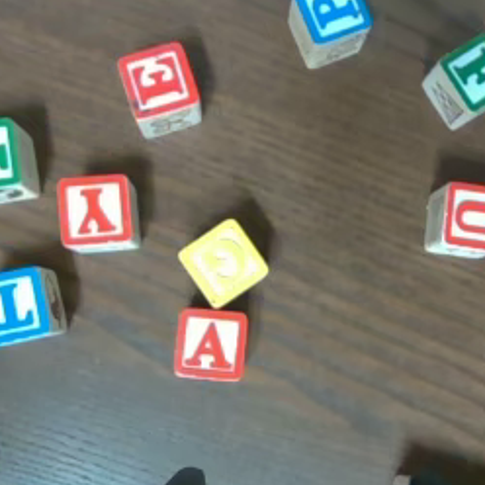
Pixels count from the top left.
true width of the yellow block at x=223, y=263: 0.029 metres
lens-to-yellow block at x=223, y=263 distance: 0.283 metres
